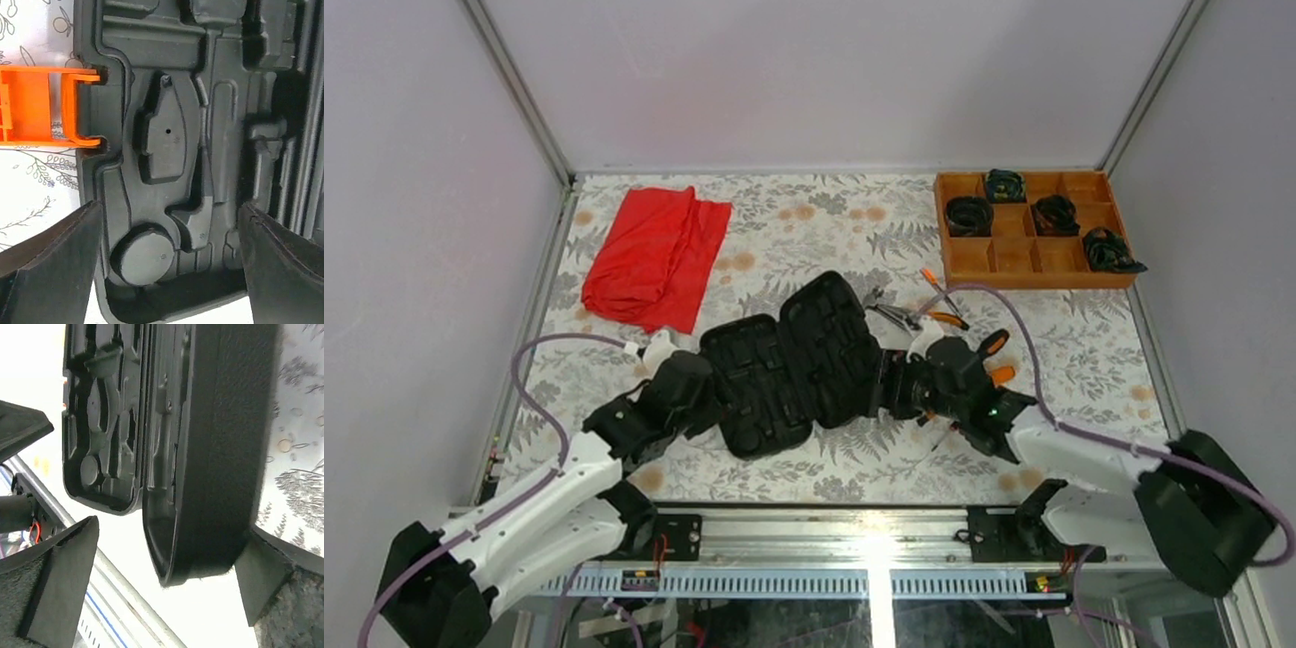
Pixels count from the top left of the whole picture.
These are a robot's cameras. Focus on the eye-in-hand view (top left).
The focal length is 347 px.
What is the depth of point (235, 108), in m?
0.213
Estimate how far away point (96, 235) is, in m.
0.141
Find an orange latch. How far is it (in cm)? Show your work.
Location: (33, 118)
Endpoints: (42, 146), (44, 66)
Apparent size = √((44 − 42)² + (146 − 66)²) = 80 px
True size ≈ 3.6 cm
Depth = focal length × true size ÷ apparent size = 347 × 3.6 ÷ 80 = 15.6 cm
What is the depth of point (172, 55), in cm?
17.7
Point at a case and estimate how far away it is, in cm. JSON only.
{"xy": [183, 126], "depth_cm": 19.2}
